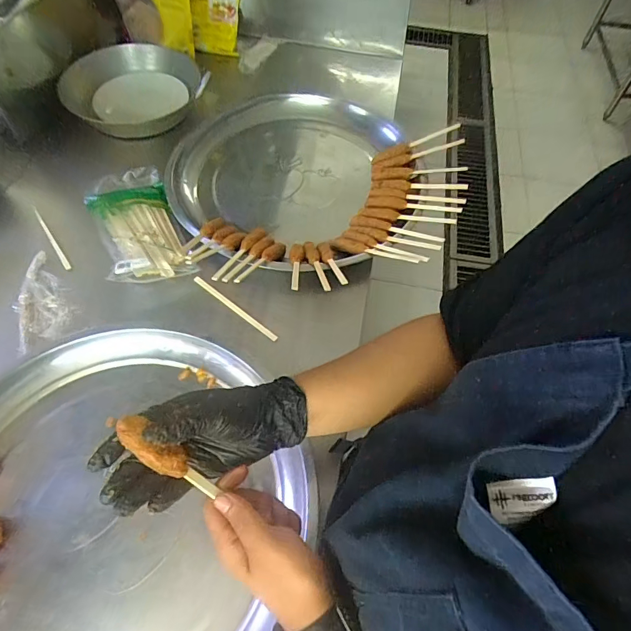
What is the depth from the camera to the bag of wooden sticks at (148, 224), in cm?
72.4
